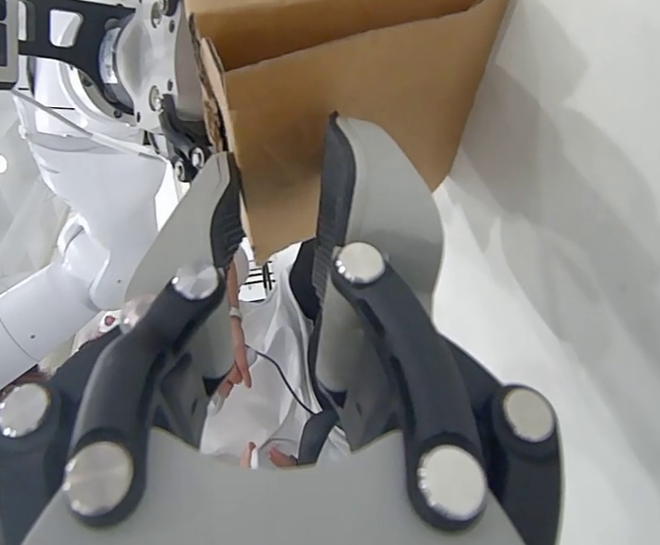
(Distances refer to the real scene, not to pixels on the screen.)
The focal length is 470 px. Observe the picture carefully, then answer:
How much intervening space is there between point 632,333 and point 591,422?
34mm

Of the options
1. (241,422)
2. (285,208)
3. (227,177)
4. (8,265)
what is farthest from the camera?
(8,265)

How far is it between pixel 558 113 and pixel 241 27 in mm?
73

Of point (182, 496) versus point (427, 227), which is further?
point (427, 227)

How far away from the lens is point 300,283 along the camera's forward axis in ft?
3.104

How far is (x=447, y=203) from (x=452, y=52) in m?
0.071

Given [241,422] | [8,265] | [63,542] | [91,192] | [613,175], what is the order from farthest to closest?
[8,265], [241,422], [91,192], [613,175], [63,542]

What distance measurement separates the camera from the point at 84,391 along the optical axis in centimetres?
7.4

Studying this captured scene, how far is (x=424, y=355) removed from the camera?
0.241ft

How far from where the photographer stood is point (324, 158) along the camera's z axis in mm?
117

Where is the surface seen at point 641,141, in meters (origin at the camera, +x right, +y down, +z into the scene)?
(0.055, -0.022, 0.080)

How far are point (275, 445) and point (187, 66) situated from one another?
2.758ft

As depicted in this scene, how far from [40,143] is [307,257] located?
0.597 m

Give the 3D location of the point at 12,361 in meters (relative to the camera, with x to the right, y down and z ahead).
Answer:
(-0.368, 0.105, 0.552)

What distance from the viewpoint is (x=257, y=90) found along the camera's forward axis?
0.100 metres

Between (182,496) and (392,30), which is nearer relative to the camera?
(182,496)

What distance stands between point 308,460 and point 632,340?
2.460 ft

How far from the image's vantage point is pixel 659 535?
108mm

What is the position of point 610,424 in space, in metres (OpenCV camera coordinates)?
(0.062, 0.033, 0.115)

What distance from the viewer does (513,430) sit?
72mm

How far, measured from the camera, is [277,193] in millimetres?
134

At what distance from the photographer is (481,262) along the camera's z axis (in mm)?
159
